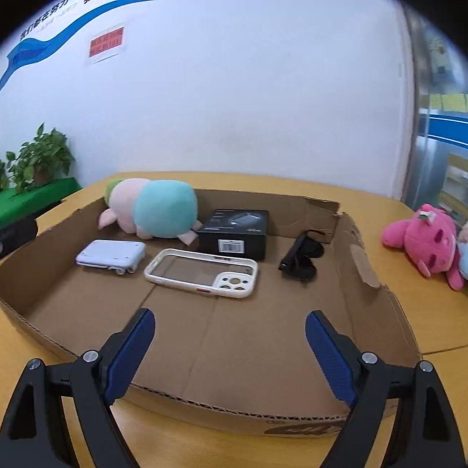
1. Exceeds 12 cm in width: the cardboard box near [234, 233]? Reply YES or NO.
NO
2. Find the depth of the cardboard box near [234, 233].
31.1 cm
